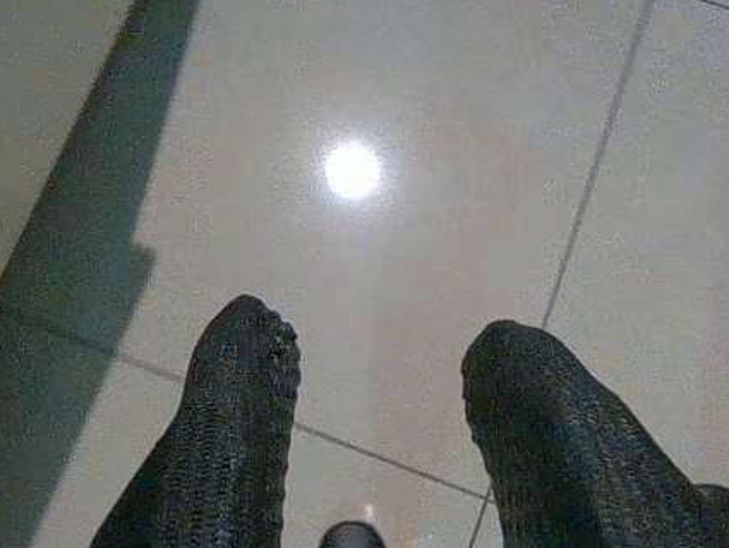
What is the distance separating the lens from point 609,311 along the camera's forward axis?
66.5cm

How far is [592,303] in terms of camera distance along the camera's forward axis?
0.666m

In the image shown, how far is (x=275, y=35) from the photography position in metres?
0.713

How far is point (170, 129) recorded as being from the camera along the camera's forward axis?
0.684 m

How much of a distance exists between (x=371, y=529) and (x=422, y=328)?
7.39 inches

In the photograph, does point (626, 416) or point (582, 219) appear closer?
point (626, 416)

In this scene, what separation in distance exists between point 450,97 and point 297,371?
2.132ft

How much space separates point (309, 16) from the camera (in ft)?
2.361

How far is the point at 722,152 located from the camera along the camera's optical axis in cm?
70.7

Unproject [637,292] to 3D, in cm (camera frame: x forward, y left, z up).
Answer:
(67.0, -25.9, -1.9)

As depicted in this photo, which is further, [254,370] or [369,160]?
[369,160]

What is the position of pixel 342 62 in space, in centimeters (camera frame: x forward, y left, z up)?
(70.9, 2.4, 21.2)

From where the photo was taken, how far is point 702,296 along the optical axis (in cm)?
67.2

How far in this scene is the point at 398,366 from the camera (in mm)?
635

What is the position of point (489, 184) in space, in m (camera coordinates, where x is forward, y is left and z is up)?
(0.688, -0.121, 0.086)

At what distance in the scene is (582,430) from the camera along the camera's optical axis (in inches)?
2.85

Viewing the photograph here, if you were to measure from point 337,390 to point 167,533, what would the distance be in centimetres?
57.3

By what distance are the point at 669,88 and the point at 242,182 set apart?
44.3cm

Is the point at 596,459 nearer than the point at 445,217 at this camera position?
Yes

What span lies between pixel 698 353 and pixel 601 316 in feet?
0.320

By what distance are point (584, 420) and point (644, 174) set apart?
68.5 cm
